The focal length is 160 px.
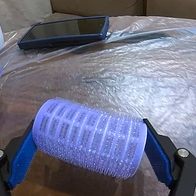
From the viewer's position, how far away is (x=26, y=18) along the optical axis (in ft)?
4.076

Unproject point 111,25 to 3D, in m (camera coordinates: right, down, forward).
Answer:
(0.025, -0.125, 0.254)

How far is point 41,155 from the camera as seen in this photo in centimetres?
14.9

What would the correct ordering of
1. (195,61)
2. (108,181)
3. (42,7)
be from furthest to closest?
(42,7) > (195,61) > (108,181)

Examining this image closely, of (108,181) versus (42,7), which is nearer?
(108,181)

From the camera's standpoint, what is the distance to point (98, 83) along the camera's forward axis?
0.621ft

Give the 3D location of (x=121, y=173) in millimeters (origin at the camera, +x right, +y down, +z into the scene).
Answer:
(15, 49, 95)

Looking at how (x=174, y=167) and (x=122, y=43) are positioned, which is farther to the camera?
(x=122, y=43)

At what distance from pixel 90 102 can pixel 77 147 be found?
8.6 cm

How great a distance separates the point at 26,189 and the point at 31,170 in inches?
0.89

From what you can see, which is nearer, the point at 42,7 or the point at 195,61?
the point at 195,61

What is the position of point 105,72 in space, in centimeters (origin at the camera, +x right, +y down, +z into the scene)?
(0.9, -3.2, 19.8)

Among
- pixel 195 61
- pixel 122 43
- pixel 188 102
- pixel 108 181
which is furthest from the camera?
pixel 122 43

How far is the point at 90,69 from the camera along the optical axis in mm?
205

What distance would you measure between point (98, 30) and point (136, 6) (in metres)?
0.993

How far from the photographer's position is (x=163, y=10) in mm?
832

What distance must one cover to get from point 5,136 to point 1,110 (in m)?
0.044

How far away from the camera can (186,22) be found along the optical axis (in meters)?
0.235

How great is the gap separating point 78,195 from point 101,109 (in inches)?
3.60

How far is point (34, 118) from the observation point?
0.176 meters

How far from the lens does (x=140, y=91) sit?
0.173 metres

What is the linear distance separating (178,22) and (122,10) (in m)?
0.943

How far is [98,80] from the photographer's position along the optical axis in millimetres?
192
